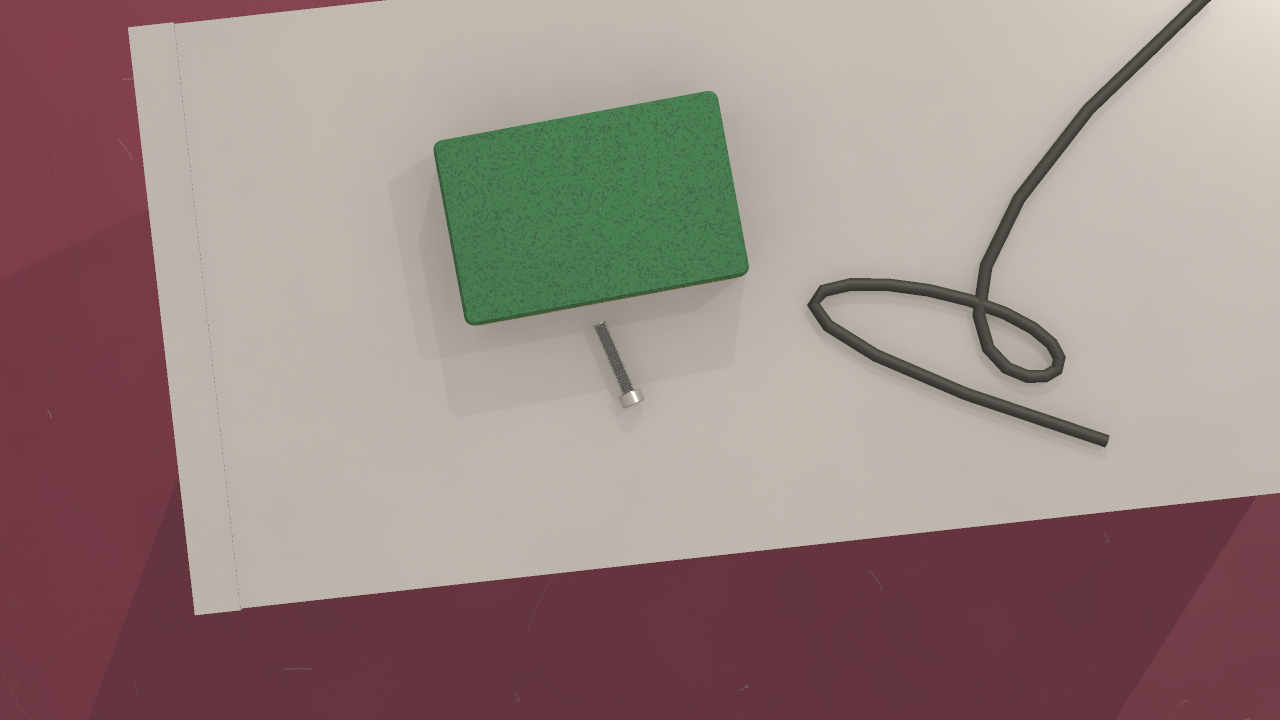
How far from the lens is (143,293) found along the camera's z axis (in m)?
1.212

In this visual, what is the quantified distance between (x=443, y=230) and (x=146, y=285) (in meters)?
0.458

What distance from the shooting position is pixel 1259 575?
1.213 meters

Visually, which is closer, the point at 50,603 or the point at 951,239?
the point at 951,239

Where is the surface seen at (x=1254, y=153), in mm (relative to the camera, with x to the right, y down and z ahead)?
(202, -68, 792)

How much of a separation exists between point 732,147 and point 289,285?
152mm

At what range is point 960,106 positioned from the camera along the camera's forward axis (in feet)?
2.597

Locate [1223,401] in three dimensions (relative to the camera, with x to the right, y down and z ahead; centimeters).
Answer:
(19.2, 1.4, 79.3)

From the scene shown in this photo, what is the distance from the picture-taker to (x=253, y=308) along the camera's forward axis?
2.600 ft

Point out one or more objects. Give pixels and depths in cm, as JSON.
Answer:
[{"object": "bolt", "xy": [618, 368], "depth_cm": 78.7}]

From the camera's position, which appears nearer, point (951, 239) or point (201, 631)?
point (951, 239)

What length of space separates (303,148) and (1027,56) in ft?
0.785

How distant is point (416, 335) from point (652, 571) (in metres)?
0.443

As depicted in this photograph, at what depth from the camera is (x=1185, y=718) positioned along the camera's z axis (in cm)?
121.4

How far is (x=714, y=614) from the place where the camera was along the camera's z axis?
1.214m

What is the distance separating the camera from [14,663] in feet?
3.984

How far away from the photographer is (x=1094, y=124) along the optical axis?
31.17 inches
